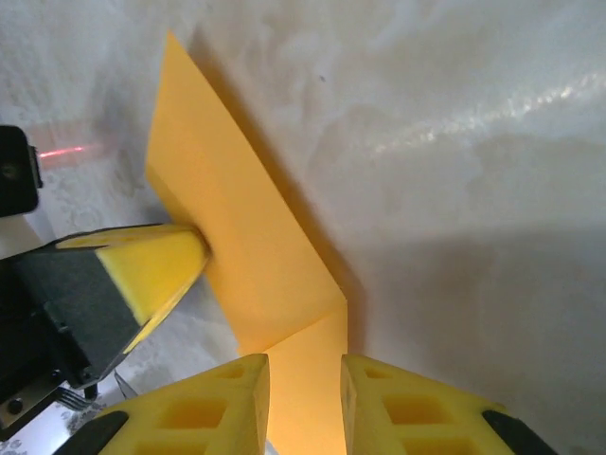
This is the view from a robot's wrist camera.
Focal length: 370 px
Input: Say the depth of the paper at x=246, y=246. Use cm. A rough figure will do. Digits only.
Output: 14
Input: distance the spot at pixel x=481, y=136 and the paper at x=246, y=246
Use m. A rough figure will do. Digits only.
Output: 0.09
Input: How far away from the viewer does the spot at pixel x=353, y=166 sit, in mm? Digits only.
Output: 91
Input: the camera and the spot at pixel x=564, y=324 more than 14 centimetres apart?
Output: no
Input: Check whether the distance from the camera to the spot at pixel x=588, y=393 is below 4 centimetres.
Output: no
